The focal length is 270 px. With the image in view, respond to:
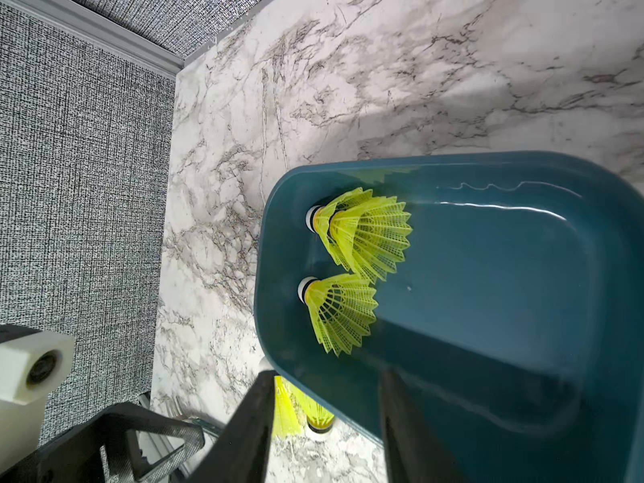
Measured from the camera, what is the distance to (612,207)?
0.119 m

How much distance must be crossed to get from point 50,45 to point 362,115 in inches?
24.65

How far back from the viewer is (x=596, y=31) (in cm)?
15.5

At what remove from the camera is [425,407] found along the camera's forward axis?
201 millimetres

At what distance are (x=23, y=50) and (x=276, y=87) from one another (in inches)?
19.37

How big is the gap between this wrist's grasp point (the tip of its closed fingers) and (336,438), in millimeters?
223

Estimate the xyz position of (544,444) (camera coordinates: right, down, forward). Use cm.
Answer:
(13.3, 11.3, 16.3)

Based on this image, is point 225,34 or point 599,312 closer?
point 599,312

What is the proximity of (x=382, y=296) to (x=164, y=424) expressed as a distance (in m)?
0.204

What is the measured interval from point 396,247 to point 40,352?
24.1cm

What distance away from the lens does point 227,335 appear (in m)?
0.415

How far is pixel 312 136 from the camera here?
0.309 metres

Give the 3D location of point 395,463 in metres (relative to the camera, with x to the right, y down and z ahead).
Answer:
(0.022, 0.061, 0.082)

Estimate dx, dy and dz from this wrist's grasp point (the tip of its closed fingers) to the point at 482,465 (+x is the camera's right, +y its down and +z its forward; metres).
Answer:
(0.090, 0.070, 0.060)

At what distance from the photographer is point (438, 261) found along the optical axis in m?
0.209

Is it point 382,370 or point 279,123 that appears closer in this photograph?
point 382,370

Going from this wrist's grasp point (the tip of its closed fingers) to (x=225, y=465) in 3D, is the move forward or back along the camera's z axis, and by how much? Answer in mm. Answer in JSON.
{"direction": "back", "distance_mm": 34}

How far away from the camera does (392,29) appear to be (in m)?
0.245

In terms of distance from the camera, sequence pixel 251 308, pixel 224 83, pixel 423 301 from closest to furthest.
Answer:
pixel 423 301 < pixel 251 308 < pixel 224 83

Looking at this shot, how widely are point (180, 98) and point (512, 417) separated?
27.77 inches

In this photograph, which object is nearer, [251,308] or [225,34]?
[251,308]

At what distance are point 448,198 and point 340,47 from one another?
0.200 m

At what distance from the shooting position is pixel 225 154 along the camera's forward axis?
44.0 centimetres

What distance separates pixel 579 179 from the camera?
117mm

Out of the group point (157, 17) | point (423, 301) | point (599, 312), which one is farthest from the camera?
point (157, 17)

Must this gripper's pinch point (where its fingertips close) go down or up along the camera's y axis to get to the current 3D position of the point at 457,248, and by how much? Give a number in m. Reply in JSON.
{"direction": "up", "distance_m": 0.043}

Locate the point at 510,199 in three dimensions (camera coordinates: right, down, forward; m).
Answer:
(0.123, -0.025, 0.174)
